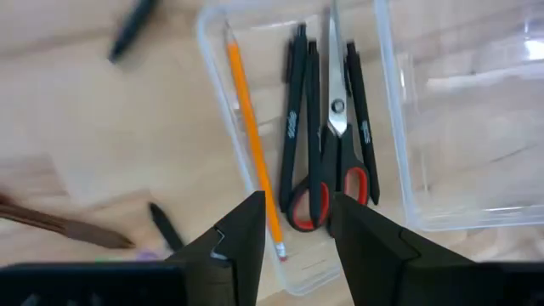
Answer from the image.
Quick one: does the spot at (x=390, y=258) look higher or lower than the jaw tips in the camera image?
lower

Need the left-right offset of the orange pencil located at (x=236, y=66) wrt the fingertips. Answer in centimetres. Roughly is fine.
left by 4 centimetres

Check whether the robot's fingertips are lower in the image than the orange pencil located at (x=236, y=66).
yes

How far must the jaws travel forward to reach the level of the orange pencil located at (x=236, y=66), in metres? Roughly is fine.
0.11 metres

